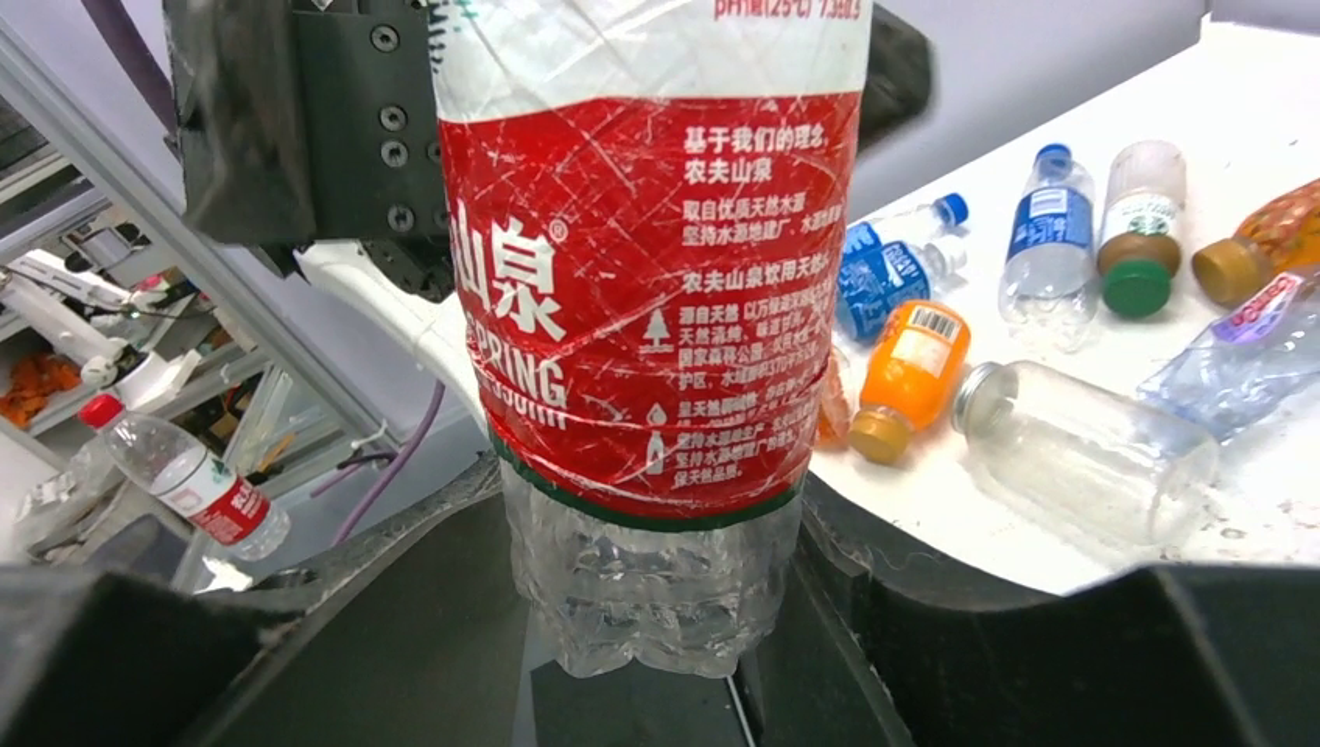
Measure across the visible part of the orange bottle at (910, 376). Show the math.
True span ≈ 12.5 cm
Edge pixels: (873, 461), (943, 305)
Span in the image = √((943 - 873)² + (461 - 305)²) = 171 px
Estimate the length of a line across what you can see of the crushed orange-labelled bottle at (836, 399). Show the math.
True span ≈ 7.2 cm
Edge pixels: (831, 447), (841, 353)
Span in the image = √((841 - 831)² + (447 - 353)²) = 95 px
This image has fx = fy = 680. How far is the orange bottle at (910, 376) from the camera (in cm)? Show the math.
Depth = focal length · true span / span in the image = 680 · 12.5 / 171 = 49.7 cm
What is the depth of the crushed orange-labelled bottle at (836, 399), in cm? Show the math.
Depth = focal length · true span / span in the image = 680 · 7.2 / 95 = 51.5 cm
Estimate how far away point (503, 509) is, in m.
0.10
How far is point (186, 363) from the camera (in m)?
1.24
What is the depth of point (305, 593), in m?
0.07
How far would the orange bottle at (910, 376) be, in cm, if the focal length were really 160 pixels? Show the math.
Depth = focal length · true span / span in the image = 160 · 12.5 / 171 = 11.7 cm
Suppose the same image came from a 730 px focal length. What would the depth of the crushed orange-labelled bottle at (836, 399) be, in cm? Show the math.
Depth = focal length · true span / span in the image = 730 · 7.2 / 95 = 55.3 cm
